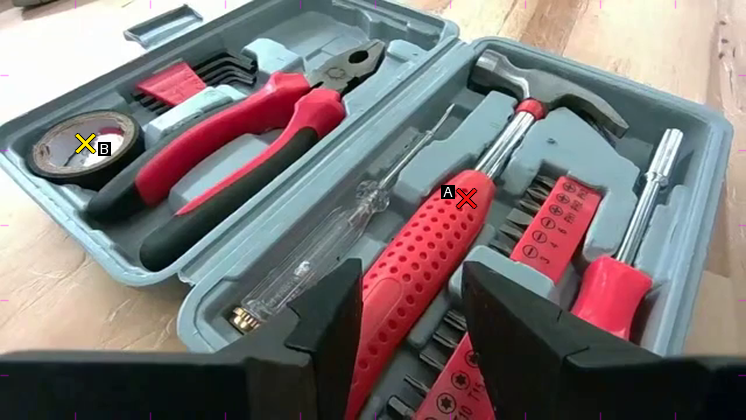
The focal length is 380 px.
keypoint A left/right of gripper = right
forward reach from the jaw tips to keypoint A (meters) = 0.042
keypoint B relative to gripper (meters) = left: 0.138; up: 0.028; forward: 0.068
